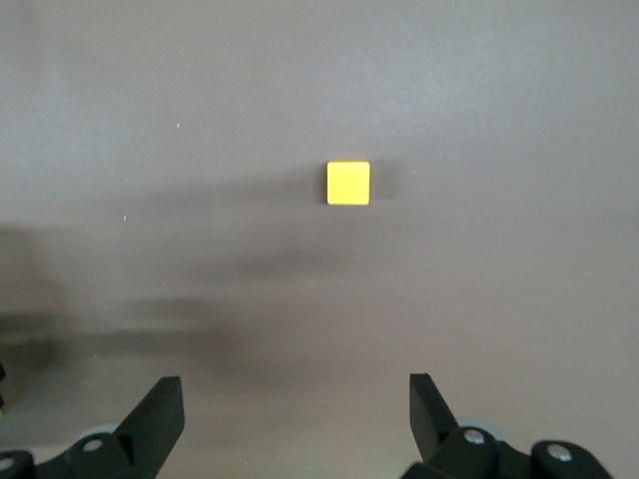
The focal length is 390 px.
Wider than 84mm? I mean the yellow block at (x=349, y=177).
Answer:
no
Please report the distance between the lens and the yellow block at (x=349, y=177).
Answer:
46.5cm
